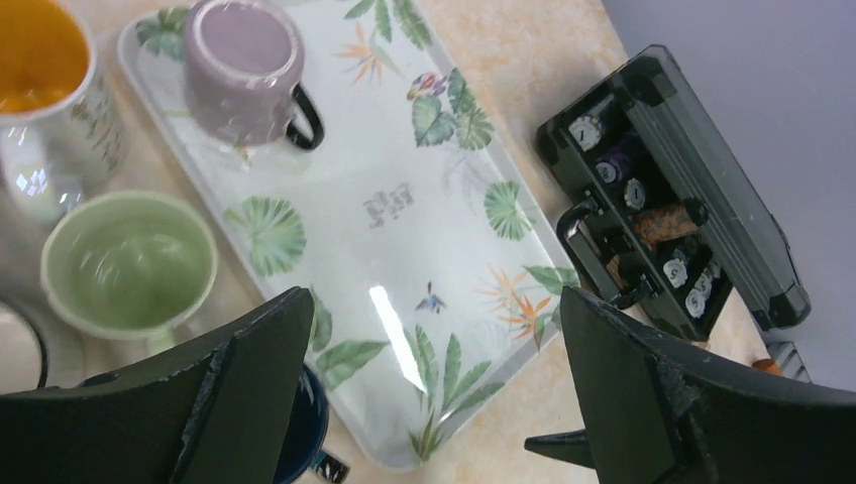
[request] If the wrist camera rolled 180 degrees about its lens axis, on which side of the navy mug @ (304, 458) would the green mug @ (129, 254) appear, left or right?
[reply] right
[request] Suppose you tipped the photo onto its side so its top edge faced right. Which of the green mug @ (129, 254) or the white mug @ (64, 148) would sit nearer the left edge?
[reply] the green mug
[request] If a caption for this image read 'the navy mug @ (304, 458) is on the left, the green mug @ (129, 254) is on the right', would the caption contain an error?
[reply] yes
[request] Hit the white mug @ (64, 148) from its left side, as seen in the image: would it move toward the picture's middle?
[reply] yes
[request] Suppose a light puff of air blows the lilac mug @ (244, 54) slightly toward the camera's right. Do the lilac mug @ (244, 54) and the white mug @ (64, 148) end up closer together or further apart?
[reply] further apart
[request] For a narrow frame that holds only half the photo, left or right, which half should go in so the lilac mug @ (244, 54) is included?
[reply] left
